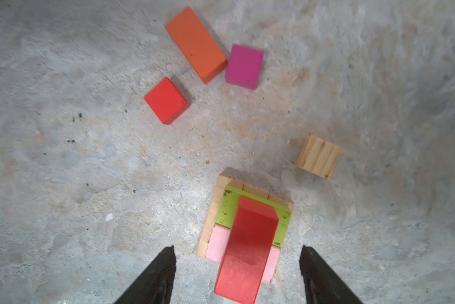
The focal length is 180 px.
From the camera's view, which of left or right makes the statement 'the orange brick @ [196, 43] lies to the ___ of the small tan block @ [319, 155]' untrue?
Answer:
Right
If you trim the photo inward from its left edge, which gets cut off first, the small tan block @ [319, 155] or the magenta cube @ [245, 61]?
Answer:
The magenta cube
